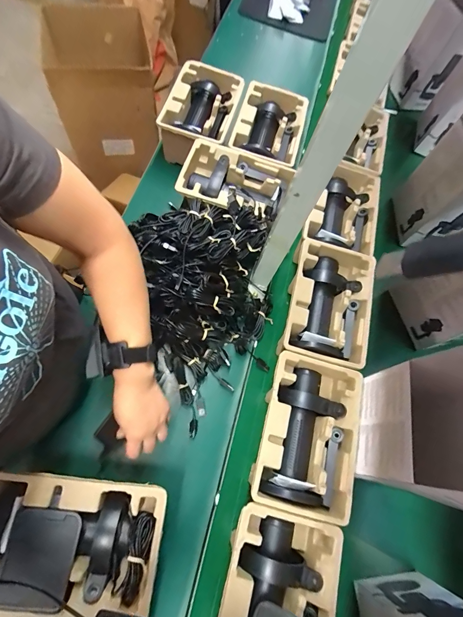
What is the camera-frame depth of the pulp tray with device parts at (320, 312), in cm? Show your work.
Edge pixels: (341, 248), (321, 359)
Real size across the line of sight: about 21.3 cm
Size in pixels = sqrt((341 - 321)^2 + (359 - 248)^2) = 113 px
Focal length: about 320 px
Depth = focal length * real size / size in pixels = 320 * 21.3 / 113 = 60.3 cm
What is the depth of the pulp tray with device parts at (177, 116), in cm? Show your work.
Edge pixels: (210, 65), (174, 164)
Real size across the line of sight: about 23.9 cm
Size in pixels = sqrt((210 - 174)^2 + (164 - 65)^2) = 105 px
Depth = focal length * real size / size in pixels = 320 * 23.9 / 105 = 72.8 cm
